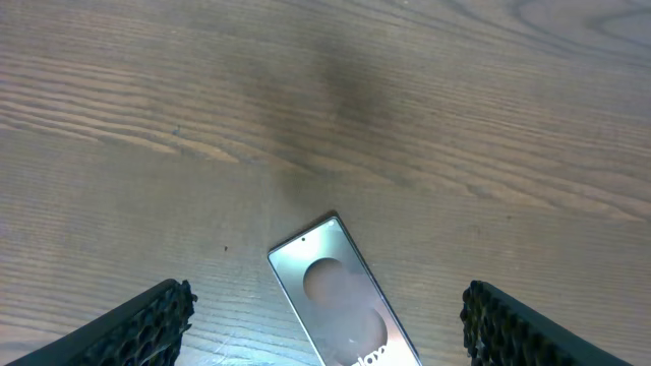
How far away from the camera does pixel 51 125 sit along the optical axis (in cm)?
32.3

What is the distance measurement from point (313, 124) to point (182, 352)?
24.9 cm

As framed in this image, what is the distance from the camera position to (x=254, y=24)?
1.208 feet

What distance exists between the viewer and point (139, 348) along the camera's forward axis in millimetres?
76

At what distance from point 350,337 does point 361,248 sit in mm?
83

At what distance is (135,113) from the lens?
1.095 ft

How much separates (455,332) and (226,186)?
266 mm

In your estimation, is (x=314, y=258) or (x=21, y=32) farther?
(x=21, y=32)

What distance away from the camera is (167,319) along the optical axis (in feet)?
0.29

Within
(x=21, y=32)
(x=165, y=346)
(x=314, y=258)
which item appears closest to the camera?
(x=165, y=346)

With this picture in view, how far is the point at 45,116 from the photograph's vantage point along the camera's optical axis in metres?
0.32

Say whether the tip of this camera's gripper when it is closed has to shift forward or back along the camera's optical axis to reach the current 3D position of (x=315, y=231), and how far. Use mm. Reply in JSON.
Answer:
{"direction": "forward", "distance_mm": 221}

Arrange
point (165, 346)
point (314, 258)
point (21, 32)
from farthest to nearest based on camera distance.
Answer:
point (21, 32), point (314, 258), point (165, 346)

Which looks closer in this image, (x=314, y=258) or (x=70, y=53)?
(x=314, y=258)

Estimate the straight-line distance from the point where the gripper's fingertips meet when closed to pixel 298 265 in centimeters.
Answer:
22.1

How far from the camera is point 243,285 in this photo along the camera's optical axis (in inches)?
12.18

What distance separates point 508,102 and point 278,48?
0.884 ft

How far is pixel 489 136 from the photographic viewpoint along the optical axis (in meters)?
0.37

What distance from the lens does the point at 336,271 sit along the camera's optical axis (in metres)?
0.32

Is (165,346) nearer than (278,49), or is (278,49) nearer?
(165,346)

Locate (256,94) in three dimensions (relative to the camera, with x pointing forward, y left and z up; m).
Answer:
(0.351, 0.076, 0.095)

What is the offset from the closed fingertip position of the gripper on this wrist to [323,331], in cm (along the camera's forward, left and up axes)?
(21.2, 0.3, -10.5)

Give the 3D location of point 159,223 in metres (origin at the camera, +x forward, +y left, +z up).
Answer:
(0.314, 0.161, -0.038)

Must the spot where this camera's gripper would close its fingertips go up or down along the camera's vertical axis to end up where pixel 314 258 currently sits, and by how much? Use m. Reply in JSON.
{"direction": "down", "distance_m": 0.037}

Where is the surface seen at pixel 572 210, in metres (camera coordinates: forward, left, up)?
(0.358, -0.267, -0.030)

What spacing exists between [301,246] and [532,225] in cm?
24.7

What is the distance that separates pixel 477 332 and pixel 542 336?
0.03m
